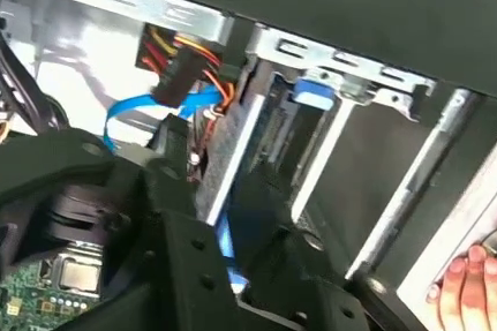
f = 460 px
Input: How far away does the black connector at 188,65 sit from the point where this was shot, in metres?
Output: Somewhere near 0.174 metres.
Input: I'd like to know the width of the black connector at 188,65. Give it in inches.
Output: About 0.5 inches.
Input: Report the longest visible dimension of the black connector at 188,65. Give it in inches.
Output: Best guess, 1.0 inches.
